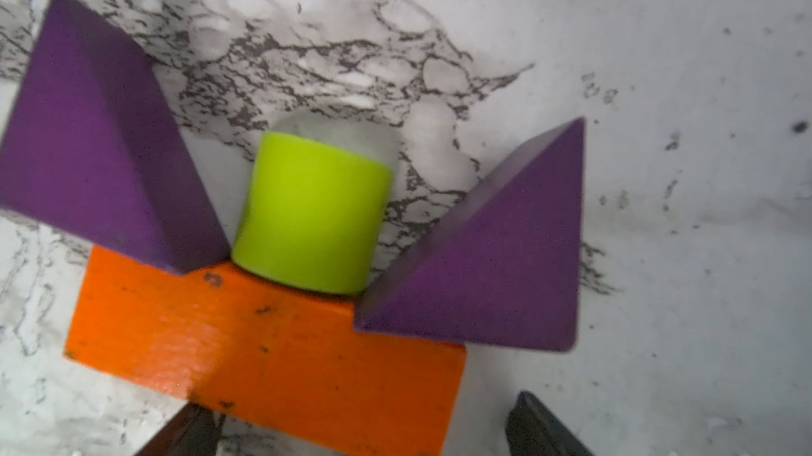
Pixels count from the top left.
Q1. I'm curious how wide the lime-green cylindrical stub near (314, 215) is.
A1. 31 mm.

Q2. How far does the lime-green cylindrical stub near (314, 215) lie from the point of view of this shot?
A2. 84 mm.

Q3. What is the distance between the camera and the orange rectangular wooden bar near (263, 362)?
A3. 85 mm.

